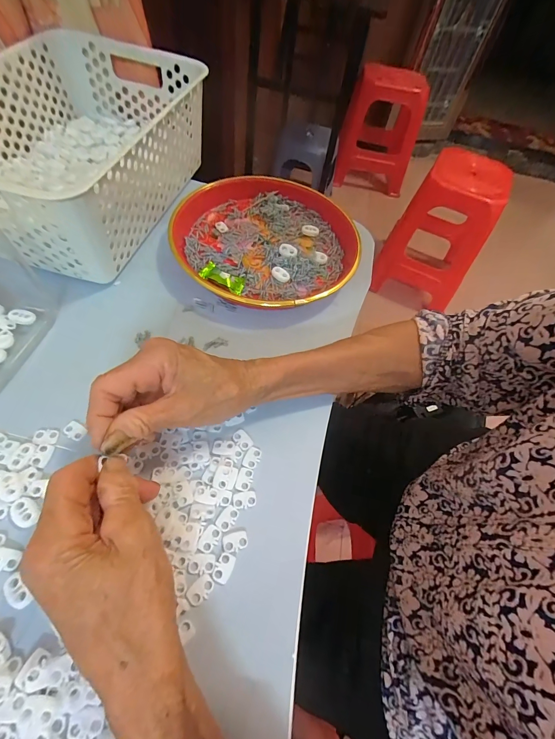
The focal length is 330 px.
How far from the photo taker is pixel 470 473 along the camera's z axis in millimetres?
279

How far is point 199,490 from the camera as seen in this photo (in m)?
0.256

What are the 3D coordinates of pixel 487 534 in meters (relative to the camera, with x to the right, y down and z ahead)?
(0.161, 0.127, 0.252)

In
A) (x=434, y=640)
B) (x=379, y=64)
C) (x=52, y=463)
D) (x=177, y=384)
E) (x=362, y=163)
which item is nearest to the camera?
(x=177, y=384)

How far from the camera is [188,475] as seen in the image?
263 millimetres

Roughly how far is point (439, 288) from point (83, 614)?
159.1 centimetres

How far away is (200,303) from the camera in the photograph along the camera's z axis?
36.0 cm

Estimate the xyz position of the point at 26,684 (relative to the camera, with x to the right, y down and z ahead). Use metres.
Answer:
(-0.141, 0.177, 0.185)

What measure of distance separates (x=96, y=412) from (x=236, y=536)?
0.133 m

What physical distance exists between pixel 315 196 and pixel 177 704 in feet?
1.623

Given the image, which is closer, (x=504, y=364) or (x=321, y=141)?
(x=504, y=364)

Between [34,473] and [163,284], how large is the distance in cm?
21.8

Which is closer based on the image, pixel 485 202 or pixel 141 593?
pixel 141 593

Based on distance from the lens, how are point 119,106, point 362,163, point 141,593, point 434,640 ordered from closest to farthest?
point 141,593 < point 434,640 < point 119,106 < point 362,163

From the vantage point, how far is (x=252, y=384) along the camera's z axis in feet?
0.818

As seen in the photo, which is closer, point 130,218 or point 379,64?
point 130,218

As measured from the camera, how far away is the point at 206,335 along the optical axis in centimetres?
34.1

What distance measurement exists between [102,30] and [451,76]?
222.4 centimetres

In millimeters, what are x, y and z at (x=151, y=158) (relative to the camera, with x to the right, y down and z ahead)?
(-134, -226, 353)

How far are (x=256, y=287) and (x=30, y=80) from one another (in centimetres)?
37.7

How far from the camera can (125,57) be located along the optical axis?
1.400ft

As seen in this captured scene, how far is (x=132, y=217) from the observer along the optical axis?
0.352 m

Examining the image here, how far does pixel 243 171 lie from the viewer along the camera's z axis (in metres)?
2.267
